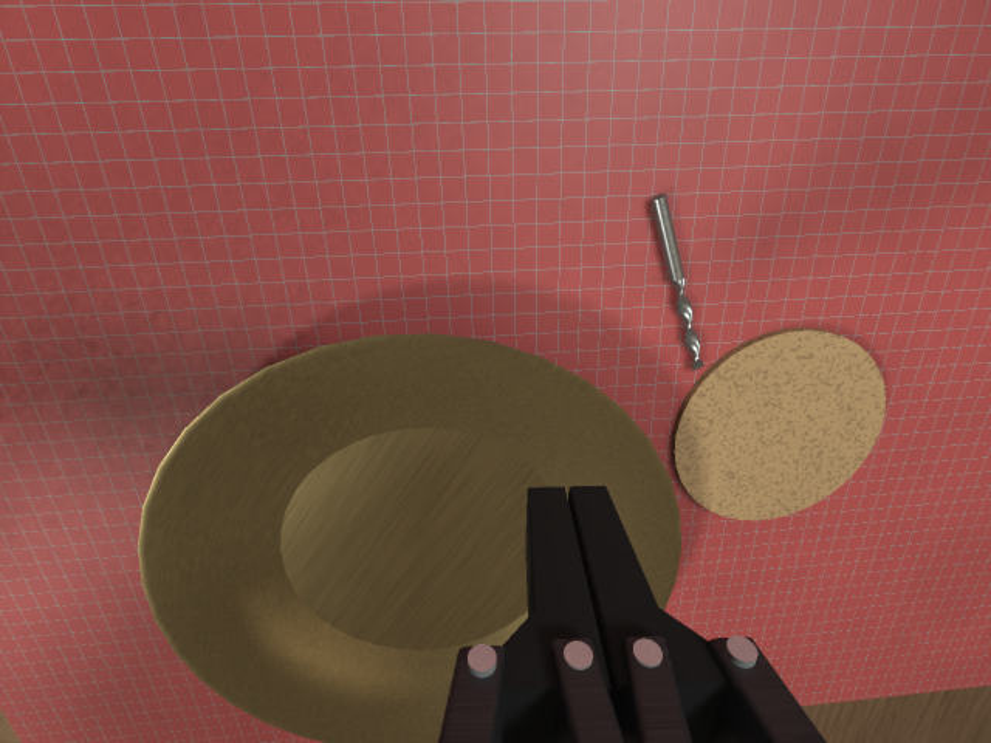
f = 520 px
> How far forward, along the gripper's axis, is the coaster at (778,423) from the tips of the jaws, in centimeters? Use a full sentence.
Counting only the direction the gripper points, the coaster is ahead of the jaw tips by 9.4 cm.
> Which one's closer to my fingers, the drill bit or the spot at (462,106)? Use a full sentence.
Between the spot at (462,106) and the drill bit, the end-of-arm tool is nearest to the drill bit.
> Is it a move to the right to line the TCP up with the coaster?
yes
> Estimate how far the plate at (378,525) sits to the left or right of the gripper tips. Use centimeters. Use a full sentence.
The lateral offset of the plate from the gripper fingertips is 6.6 cm left.
